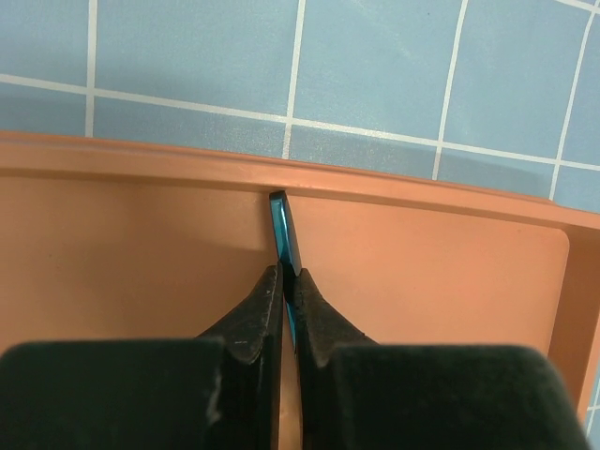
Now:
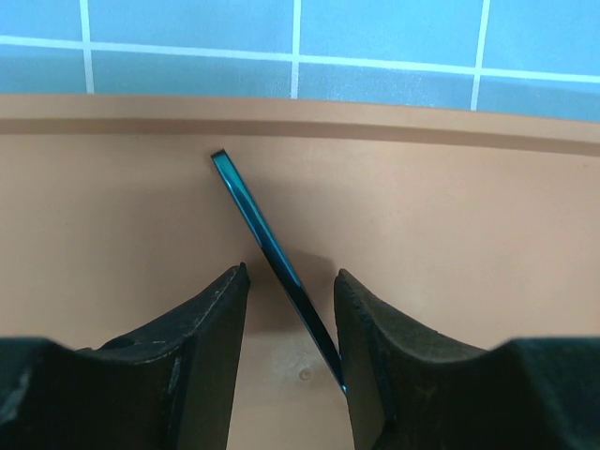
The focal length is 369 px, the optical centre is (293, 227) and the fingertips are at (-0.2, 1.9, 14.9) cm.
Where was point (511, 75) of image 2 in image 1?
[465, 149]
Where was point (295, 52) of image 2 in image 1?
[289, 115]
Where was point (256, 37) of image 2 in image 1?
[255, 100]
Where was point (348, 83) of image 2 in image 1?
[333, 146]
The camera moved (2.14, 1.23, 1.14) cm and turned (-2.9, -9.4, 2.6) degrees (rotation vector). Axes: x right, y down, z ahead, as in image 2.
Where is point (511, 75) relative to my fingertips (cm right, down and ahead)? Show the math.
In image 1: (465, 149)
Lens distortion: small
With the camera's turn undone = (465, 149) rotated by (2.9, 9.4, -2.6) degrees = (544, 110)
Parallax in y = 110 − 75 = 35 px
Pixels from centre = 110 − 227 = -117 px
Depth = (focal length × move down − pixels from centre × move ahead) / parallax = (369 × 1.23 − (-117) × 1.14) / 35 = (453.87 − (-133.38)) / 35 = 587.25 / 35 = 16.8 cm
Right of the camera ≈ 10.1 cm
Down from the camera ≈ -7.0 cm
Offset = (right, down, depth) − fingertips = (10.1, -7.0, 16.8) − (-0.2, 1.9, 14.9) = (10.3, -8.9, 1.9) cm
If I closed now, would that point be between the fingertips? no
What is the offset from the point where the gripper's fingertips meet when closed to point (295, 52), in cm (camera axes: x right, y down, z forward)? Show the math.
In image 1: (289, 115)
Lens distortion: small
With the camera's turn undone = (289, 115) rotated by (2.9, 9.4, -2.6) degrees = (345, 92)
Parallax in x = 345 − 295 = 50 px
Pixels from centre = 345 − 293 = 52 px
Depth = (focal length × move right − pixels from centre × move ahead) / parallax = (369 × 2.14 − 52 × 1.14) / 50 = (789.66 − 59.28) / 50 = 730.38 / 50 = 14.6 cm
Right of the camera = (x − centre x) × depth / focal length = (295 − 293) × 14.6 / 369 = 0.1 cm
Down from the camera = (y − centre y) × depth / focal length = (52 − 227) × 14.6 / 369 = -6.9 cm
Offset = (right, down, depth) − fingertips = (0.1, -6.9, 14.6) − (-0.2, 1.9, 14.9) = (0.3, -8.8, -0.3) cm
If I closed now, would that point be between the fingertips? no
